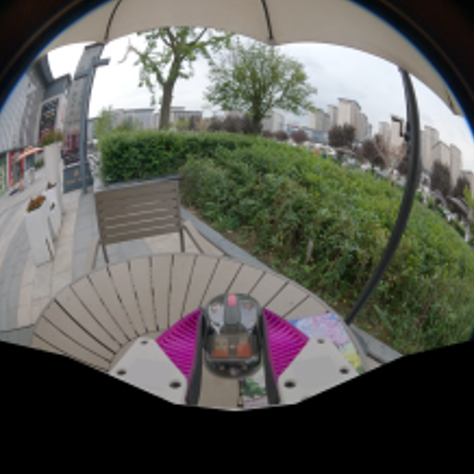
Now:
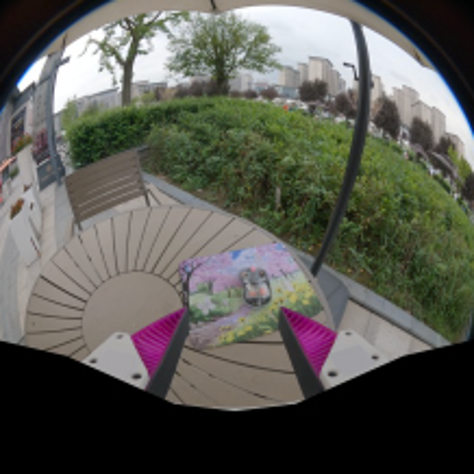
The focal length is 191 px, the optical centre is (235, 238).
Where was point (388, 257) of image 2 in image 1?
[407, 313]
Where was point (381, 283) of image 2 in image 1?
[397, 338]
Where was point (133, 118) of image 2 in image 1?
[169, 144]
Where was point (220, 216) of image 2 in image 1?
[273, 277]
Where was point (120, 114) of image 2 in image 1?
[157, 137]
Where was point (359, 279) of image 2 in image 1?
[379, 335]
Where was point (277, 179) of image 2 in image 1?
[311, 231]
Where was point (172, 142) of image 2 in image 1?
[207, 177]
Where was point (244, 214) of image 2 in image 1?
[274, 263]
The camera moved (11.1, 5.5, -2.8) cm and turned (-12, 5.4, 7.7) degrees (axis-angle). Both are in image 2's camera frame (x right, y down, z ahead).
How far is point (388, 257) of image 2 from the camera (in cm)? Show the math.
Same point in image 1: (407, 313)
Lens distortion: too large to triangulate
Depth ≈ 125.7 cm
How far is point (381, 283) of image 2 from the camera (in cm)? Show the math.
Same point in image 1: (397, 338)
Lens distortion: too large to triangulate
Depth ≈ 127.6 cm
